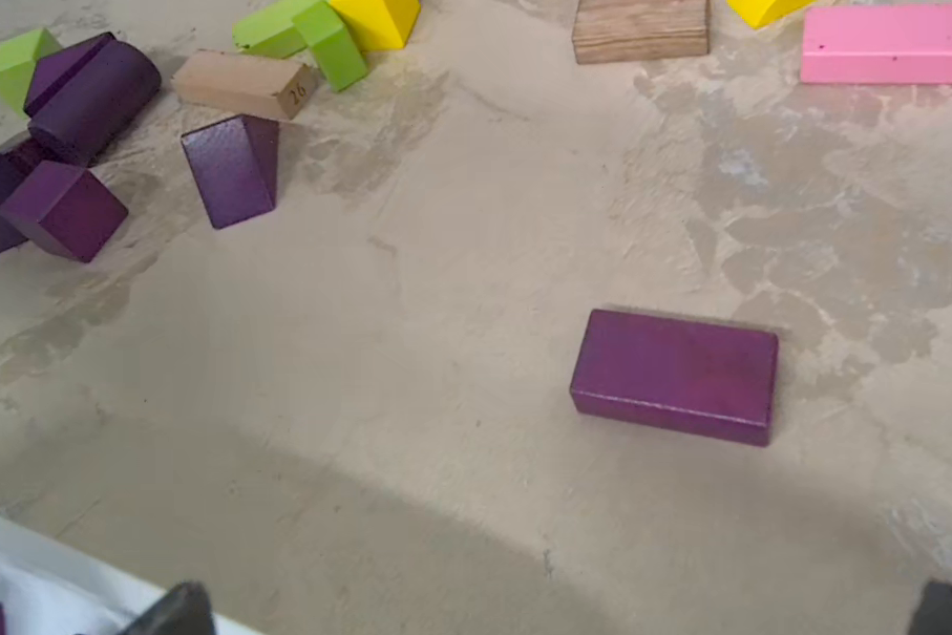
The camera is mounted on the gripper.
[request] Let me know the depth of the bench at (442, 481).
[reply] 22.4 cm
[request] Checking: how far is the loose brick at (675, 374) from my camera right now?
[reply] 21.2 cm
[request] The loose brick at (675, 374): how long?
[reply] 5.9 cm
